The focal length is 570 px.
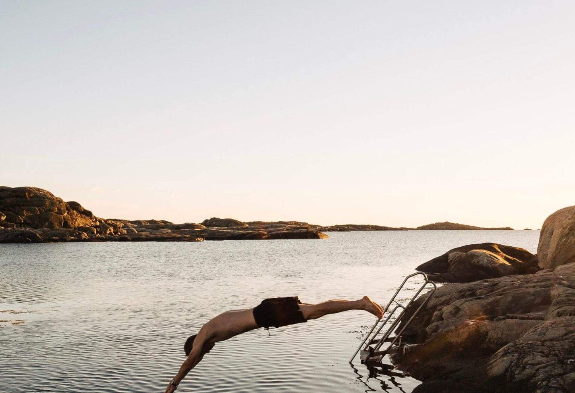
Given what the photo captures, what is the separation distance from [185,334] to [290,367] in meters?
7.89

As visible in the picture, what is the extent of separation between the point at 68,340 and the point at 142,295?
17262mm

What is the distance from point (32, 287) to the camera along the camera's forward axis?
4622cm

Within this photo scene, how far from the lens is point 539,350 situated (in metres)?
11.3

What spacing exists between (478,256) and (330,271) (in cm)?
3461

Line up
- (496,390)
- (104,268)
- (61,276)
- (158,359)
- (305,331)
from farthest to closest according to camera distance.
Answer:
(104,268), (61,276), (305,331), (158,359), (496,390)

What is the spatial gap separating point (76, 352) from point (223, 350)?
16.7 ft

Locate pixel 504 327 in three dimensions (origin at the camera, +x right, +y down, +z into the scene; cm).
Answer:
(604, 366, 1498)

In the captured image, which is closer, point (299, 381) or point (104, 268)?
point (299, 381)

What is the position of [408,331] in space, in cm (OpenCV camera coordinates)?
(496, 553, 2251)

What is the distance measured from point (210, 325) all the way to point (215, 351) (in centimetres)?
971

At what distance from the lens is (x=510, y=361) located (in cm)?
1164

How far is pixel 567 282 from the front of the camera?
45.7 ft

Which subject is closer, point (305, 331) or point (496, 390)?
point (496, 390)

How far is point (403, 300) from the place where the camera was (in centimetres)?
2538

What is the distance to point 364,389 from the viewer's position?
16.2 metres

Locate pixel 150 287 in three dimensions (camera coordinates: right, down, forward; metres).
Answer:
(-10.73, 7.38, 47.38)

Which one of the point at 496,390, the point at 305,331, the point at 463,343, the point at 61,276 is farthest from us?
the point at 61,276

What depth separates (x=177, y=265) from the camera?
74688 mm

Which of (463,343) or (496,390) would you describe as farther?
(463,343)

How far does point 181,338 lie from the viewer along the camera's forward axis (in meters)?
24.3

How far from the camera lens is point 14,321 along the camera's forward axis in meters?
29.2

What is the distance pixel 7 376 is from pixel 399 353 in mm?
12382
